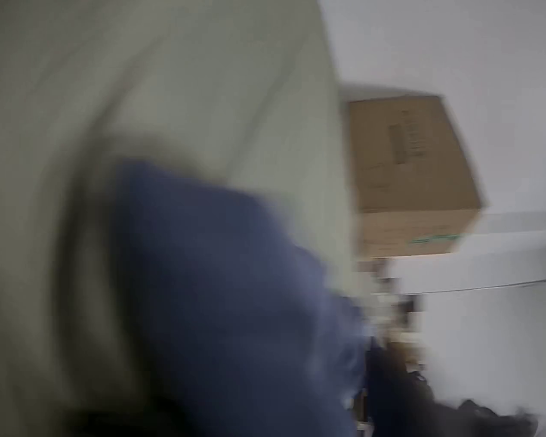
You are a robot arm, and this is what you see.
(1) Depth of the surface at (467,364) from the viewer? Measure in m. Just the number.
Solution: 1.95
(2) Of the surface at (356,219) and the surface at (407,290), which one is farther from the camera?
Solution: surface at (407,290)
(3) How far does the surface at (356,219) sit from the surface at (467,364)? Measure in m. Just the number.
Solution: 2.93
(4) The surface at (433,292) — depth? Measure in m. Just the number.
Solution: 2.46
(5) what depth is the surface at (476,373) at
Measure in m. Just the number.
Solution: 1.84
